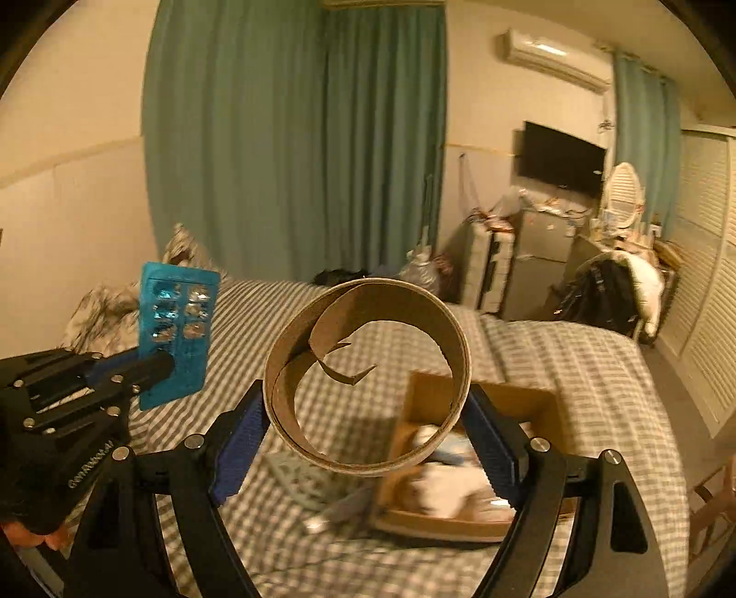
1. Which is nearer to us in this shot, the point at (434, 534) or the point at (316, 186)?
the point at (434, 534)
2. Which is nearer to us in this shot, the point at (247, 123) or the point at (426, 428)?
the point at (426, 428)
3. Which is nearer to us in this shot, the point at (319, 76) or the point at (319, 517)?
the point at (319, 517)
4. how far is the point at (588, 180) from the point at (316, 186) in real life
207.5cm
5. Find the distance between the point at (588, 180) and the camera.
145.4cm
